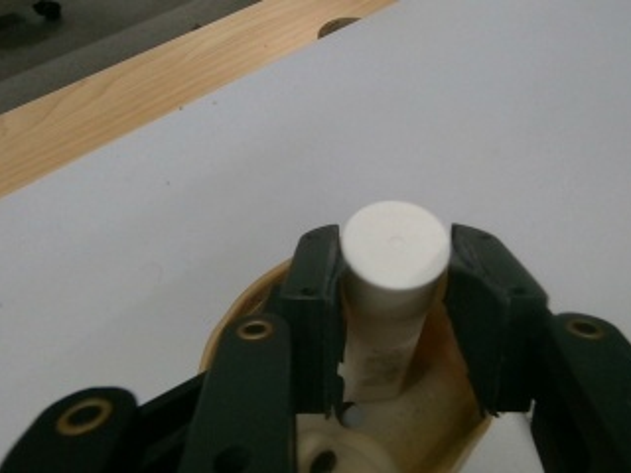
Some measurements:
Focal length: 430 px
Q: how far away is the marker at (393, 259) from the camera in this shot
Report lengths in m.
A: 0.081m
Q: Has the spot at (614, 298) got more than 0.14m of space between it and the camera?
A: yes
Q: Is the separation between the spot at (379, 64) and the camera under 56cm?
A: yes
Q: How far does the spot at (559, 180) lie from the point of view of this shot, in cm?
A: 22.2cm
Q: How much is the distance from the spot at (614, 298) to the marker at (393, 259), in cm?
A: 16.4cm
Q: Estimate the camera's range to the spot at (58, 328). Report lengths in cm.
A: 19.7cm
